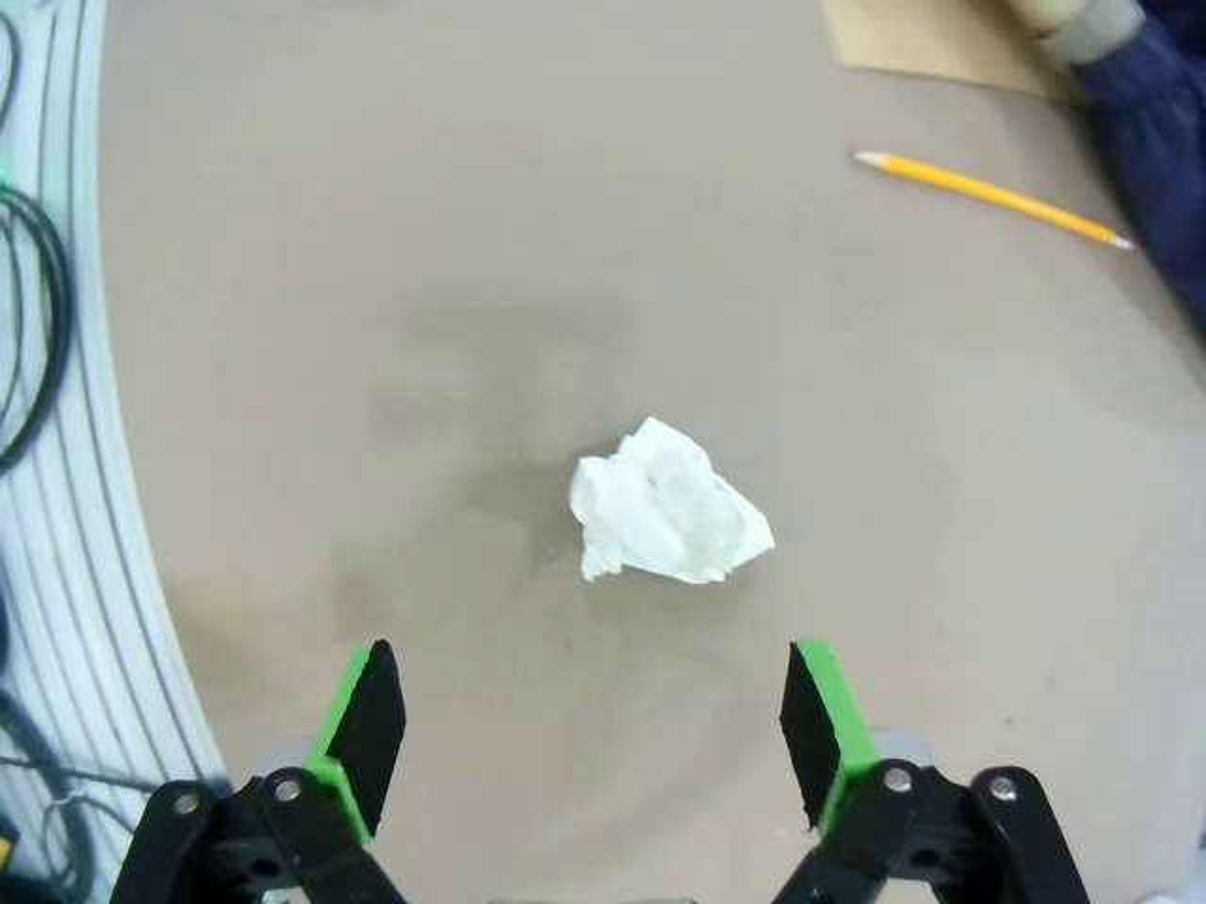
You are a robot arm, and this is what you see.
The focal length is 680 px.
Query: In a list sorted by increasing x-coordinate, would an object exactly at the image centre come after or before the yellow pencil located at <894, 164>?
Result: before
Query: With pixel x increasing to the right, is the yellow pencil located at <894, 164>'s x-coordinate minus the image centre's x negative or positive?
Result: positive
